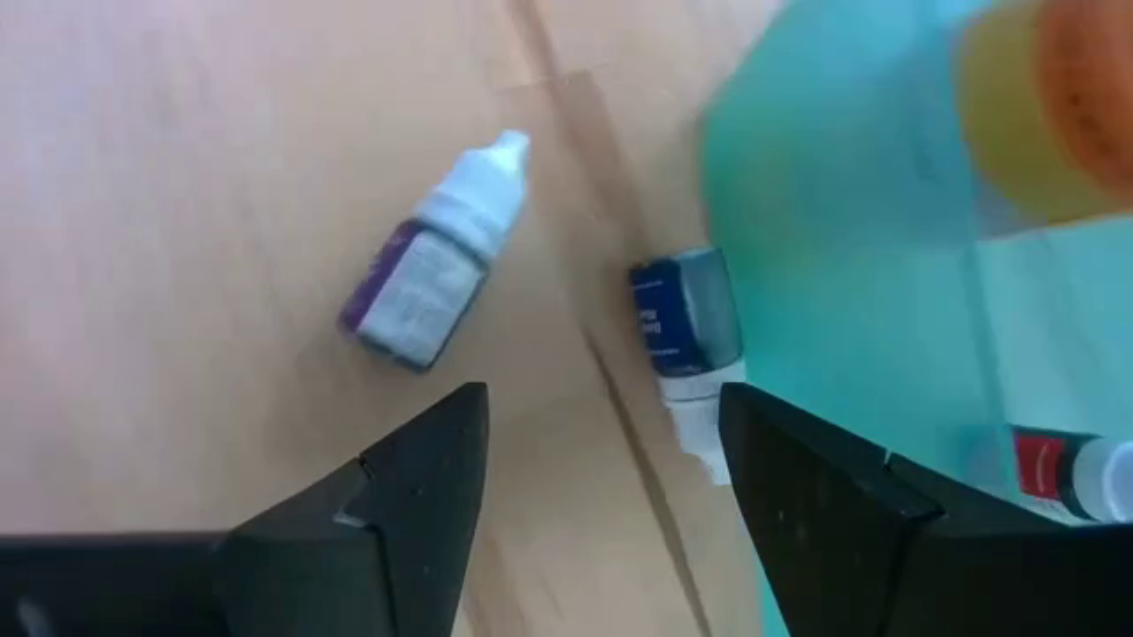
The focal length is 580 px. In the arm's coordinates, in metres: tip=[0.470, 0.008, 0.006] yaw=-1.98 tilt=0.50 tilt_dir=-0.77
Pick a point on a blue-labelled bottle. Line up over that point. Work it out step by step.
Blue-labelled bottle: pixel (682, 345)
Going straight down, the gripper lands at: (601, 410)
Error right in the image ≈ 0.013 m
Error up in the image ≈ 0.013 m
Image right, in the arm's axes = (cos(yaw), sin(yaw)) = (cos(-1.98), sin(-1.98)) = (-0.398, -0.917)
Image up, in the arm's axes = (-sin(yaw), cos(yaw)) = (0.917, -0.398)
Move = error right × image right + error up × image up = 0.013 × (-0.398, -0.917) + 0.013 × (0.917, -0.398) = (0.007, -0.017) m
Goal = tip + move = (0.470, 0.008) + (0.007, -0.017) = (0.477, -0.009) m
Distance to move = √(0.007² + (-0.017)²) = 0.018 m
Already lined up (within 0.02 m)? 0.018 < 0.02, so yes
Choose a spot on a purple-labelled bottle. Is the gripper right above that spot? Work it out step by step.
Purple-labelled bottle: pixel (429, 252)
Going straight down, the gripper lands at: (601, 410)
Error right in the image ≈ -0.036 m
Error up in the image ≈ 0.029 m
Image right, in the arm's axes = (cos(yaw), sin(yaw)) = (cos(-1.98), sin(-1.98)) = (-0.398, -0.917)
Image up, in the arm's axes = (-sin(yaw), cos(yaw)) = (0.917, -0.398)
Move = error right × image right + error up × image up = -0.036 × (-0.398, -0.917) + 0.029 × (0.917, -0.398) = (0.041, 0.021) m
Goal = tip + move = (0.470, 0.008) + (0.041, 0.021) = (0.511, 0.029) m
Distance to move = √(0.041² + 0.021²) = 0.046 m
Lined up (within 0.02 m)? 0.046 ≥ 0.02, so no
